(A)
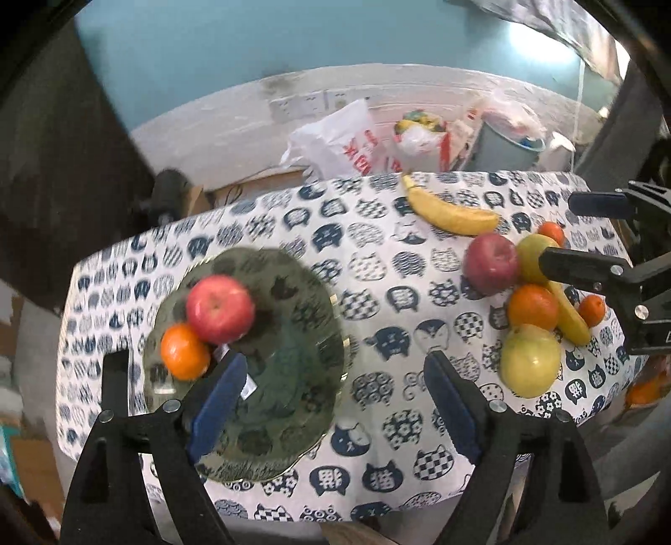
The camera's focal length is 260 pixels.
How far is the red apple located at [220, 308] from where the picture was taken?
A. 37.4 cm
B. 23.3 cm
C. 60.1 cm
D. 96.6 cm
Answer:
B
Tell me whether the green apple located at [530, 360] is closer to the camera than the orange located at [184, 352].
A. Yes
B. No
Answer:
A
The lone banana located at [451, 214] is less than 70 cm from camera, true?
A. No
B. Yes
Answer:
B
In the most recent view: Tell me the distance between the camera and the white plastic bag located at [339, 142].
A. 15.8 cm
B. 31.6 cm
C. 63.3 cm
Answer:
C
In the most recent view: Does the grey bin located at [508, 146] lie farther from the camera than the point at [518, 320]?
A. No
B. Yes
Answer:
B
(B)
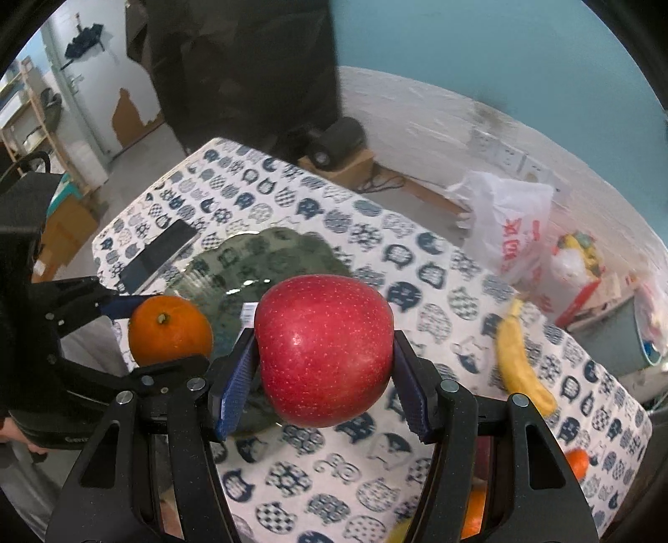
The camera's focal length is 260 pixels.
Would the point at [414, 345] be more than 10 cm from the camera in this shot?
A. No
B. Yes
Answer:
B
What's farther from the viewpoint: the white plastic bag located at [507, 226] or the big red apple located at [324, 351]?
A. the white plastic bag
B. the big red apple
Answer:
A
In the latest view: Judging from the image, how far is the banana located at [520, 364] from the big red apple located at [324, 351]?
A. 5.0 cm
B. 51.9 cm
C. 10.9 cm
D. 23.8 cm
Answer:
D
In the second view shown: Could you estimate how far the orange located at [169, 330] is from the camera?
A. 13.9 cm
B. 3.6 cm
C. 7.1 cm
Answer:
A
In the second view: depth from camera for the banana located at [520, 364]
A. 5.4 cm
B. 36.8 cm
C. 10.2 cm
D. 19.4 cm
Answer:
D
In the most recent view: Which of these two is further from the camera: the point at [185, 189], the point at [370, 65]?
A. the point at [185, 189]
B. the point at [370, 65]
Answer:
B
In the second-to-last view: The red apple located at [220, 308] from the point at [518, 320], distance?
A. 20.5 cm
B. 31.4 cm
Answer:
B
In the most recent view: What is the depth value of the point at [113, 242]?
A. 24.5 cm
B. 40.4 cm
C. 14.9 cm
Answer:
B
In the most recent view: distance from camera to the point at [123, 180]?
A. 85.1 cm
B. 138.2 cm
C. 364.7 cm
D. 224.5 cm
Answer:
B
